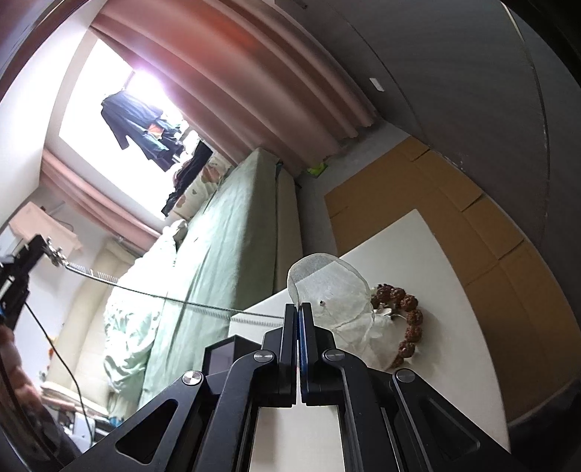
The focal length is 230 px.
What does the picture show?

A tilted view of a room with a black gripper over a white table, where a clear, plastic-like item and a string of brown beads lie.

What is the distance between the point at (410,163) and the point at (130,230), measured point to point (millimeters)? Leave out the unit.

2400

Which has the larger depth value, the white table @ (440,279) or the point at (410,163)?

point at (410,163)

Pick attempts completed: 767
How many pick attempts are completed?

767 pick attempts have been completed.

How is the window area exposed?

Very bright and overexposed.

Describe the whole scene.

A dark gripper reaches over a white table holding a clear, plastic-like item and brown beads. Behind it are a long piece of furniture with a pale green cover, pinkish curtains and dark clothes hanging by a bright window. The floor has brown panels next to a grey surface, and the whole view is tilted.

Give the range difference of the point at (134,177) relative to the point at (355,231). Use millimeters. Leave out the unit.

865

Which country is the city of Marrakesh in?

Marrakesh is in Morocco.

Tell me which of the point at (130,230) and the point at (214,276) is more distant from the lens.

point at (130,230)

